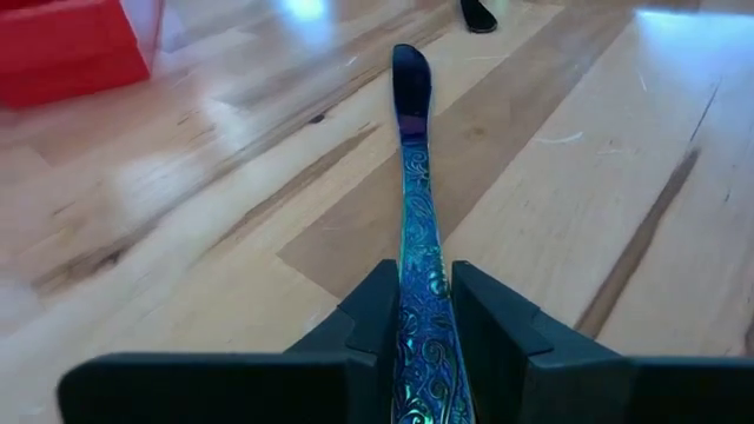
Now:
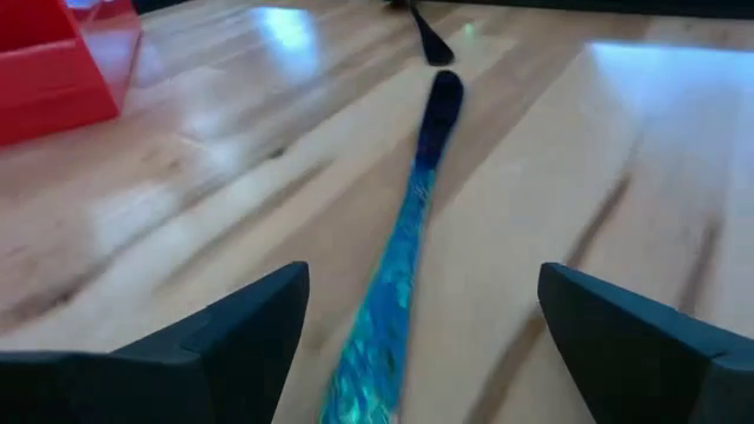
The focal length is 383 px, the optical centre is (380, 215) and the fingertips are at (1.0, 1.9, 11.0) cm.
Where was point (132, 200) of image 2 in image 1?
[169, 164]
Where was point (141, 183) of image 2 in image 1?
[176, 146]
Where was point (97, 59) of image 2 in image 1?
[129, 15]
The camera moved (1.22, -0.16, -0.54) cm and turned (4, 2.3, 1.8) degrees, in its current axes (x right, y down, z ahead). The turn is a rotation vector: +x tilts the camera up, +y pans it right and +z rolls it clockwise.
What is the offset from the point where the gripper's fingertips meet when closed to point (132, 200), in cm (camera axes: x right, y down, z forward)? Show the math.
Same point in image 1: (169, 164)
Lens distortion: small
Corrected for the turn = (169, 164) rotated by (-4, -2.3, -1.8) degrees = (149, 197)
Disparity in x = 149 - 132 = 17 px
Pixels from centre = 149 - 380 = -231 px
Depth = (focal length · move right - pixels from centre · move ahead) / disparity = (383 · 1.22 - (-231) · (-0.54)) / 17 = (467.26 - 124.74) / 17 = 342.52 / 17 = 20.1 cm
Right of the camera ≈ -13.2 cm
Down from the camera ≈ -0.8 cm
Offset = (right, down, depth) - fingertips = (-13.2, -0.8, 20.1) - (1.0, 1.9, 11.0) = (-14.2, -2.7, 9.1) cm
Between the fingers? no
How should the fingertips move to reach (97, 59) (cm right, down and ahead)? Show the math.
Same point in image 1: (129, 15)
Lens distortion: small, but the parallax is too slight for a reliable depth
Depth ≈ 23.6 cm
Right of the camera ≈ -17.7 cm
Down from the camera ≈ -9.8 cm
Offset = (right, down, depth) - fingertips = (-17.7, -9.8, 23.6) - (1.0, 1.9, 11.0) = (-18.7, -11.7, 12.6) cm
Between the fingers? no
